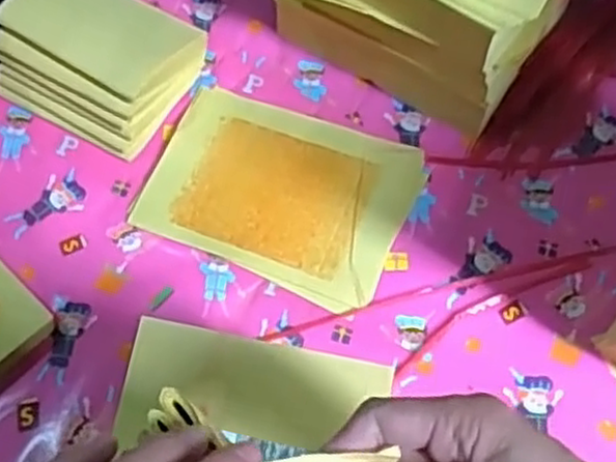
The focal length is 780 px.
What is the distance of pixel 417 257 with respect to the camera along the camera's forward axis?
70.0 cm

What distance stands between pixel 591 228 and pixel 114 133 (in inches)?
17.22

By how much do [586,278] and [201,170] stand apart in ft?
1.167

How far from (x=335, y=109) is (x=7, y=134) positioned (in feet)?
1.037

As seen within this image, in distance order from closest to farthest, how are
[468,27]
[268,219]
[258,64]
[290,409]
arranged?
[290,409], [468,27], [268,219], [258,64]

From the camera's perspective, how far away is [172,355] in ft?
1.561

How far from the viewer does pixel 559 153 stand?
745 mm

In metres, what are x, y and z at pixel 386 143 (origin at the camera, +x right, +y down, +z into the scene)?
(0.073, -0.082, 0.746)

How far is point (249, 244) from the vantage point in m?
0.696

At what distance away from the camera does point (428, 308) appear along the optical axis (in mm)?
678

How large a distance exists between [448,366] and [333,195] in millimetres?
186

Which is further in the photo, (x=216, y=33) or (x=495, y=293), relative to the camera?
(x=216, y=33)

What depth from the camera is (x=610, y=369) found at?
65.4 centimetres

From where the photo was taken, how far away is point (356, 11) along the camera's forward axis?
0.700 meters

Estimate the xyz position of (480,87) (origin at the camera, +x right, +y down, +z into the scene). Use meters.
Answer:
(0.148, -0.123, 0.685)

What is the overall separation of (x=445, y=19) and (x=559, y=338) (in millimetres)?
283

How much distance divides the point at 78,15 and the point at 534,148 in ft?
1.443

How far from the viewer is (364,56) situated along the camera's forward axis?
755 mm

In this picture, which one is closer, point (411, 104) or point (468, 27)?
point (468, 27)

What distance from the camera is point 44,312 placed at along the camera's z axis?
645mm

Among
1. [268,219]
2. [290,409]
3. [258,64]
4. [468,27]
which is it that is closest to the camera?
[290,409]

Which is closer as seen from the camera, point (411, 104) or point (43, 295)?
point (43, 295)

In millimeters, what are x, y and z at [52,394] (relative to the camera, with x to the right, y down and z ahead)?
(-212, 135, 635)
